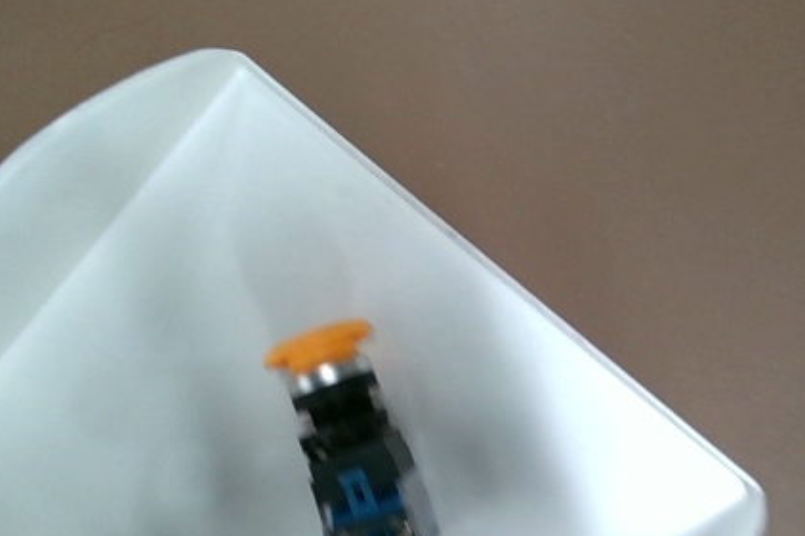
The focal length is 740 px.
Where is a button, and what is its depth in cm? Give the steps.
Pixel: (351, 462)
Endpoints: (308, 461), (399, 431)
Apparent size = sqrt((399 - 308)^2 + (461 - 431)^2) = 96 px
Real size: about 3.2 cm
Distance from the camera = focal length * real size / apparent size = 740 * 3.2 / 96 = 24.7 cm
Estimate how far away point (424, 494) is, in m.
0.255
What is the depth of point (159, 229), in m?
0.286
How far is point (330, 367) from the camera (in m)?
0.240
